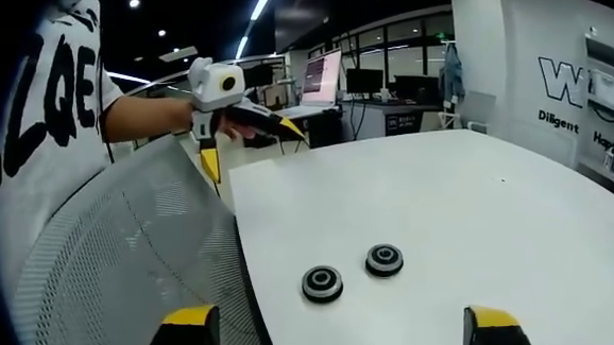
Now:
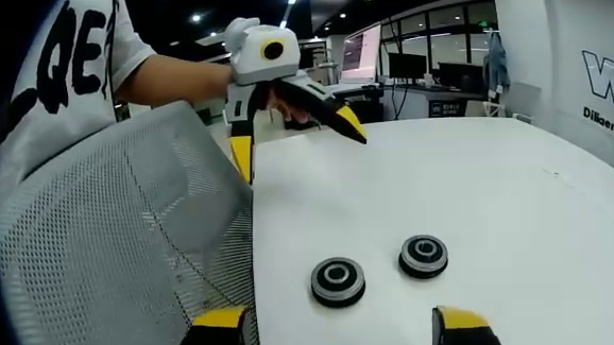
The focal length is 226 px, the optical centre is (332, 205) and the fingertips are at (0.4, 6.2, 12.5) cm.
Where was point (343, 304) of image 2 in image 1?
[328, 299]
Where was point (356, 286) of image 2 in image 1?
[336, 285]
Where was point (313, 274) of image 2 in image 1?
[304, 279]
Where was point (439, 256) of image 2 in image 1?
[396, 258]
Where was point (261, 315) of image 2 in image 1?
[267, 315]
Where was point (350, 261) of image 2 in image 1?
[330, 268]
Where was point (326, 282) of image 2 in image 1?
[314, 284]
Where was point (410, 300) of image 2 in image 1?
[377, 294]
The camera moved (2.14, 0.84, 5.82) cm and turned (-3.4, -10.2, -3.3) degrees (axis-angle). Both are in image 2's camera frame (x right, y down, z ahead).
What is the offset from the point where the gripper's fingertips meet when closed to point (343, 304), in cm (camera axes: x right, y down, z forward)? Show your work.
Match in image 1: (328, 299)
Lens distortion: small
With the camera's turn undone = (328, 299) rotated by (3.4, 10.2, 3.3) degrees = (363, 285)
Shift in x = 363 - 343 = 20 px
Pixels from centre = 363 - 332 = 31 px
Depth = (focal length * move right - pixels from centre * move ahead) / shift = (226 * 2.14 - 31 * 5.82) / 20 = (483.64 - 180.42) / 20 = 303.22 / 20 = 15.2 cm
Right of the camera ≈ 0.8 cm
Down from the camera ≈ 7.1 cm
From the fingertips = (right, down, depth) - fingertips = (0.8, 7.1, 15.2) - (0.4, 6.2, 12.5) = (0.4, 0.9, 2.7) cm
Between the fingers? no
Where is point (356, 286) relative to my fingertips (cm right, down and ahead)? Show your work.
Match in image 1: (336, 285)
Lens distortion: small
With the camera's turn undone = (336, 285) rotated by (3.4, 10.2, 3.3) degrees = (372, 273)
Shift in x = 372 - 356 = 16 px
Pixels from centre = 372 - 332 = 40 px
Depth = (focal length * move right - pixels from centre * move ahead) / shift = (226 * 2.14 - 40 * 5.82) / 16 = (483.64 - 232.8) / 16 = 250.84 / 16 = 15.7 cm
Right of the camera ≈ 1.7 cm
Down from the camera ≈ 5.9 cm
From the fingertips = (right, down, depth) - fingertips = (1.7, 5.9, 15.7) - (0.4, 6.2, 12.5) = (1.3, -0.3, 3.2) cm
Between the fingers? no
